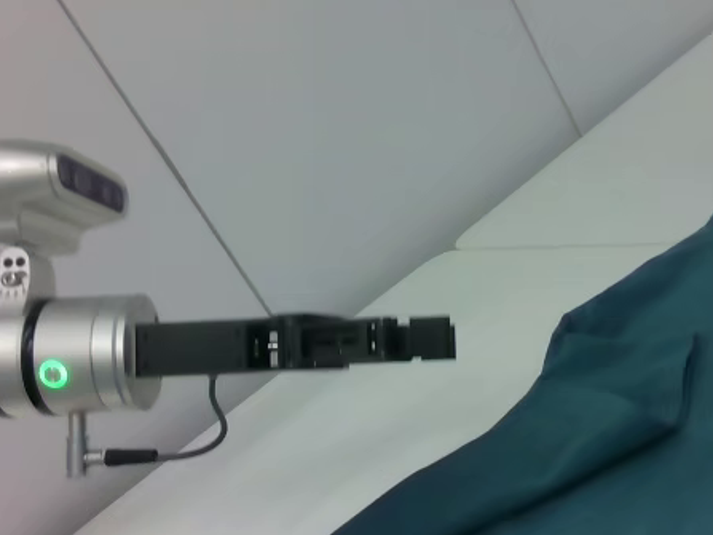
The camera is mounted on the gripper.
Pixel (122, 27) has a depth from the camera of 83.8 centimetres.
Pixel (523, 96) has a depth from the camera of 100.8 centimetres.
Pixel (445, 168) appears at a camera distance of 97.7 centimetres.
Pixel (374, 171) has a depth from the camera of 94.5 centimetres.
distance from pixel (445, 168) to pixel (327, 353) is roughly 52.9 centimetres
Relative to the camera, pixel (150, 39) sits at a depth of 84.8 centimetres.
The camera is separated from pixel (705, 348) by 49.7 centimetres.
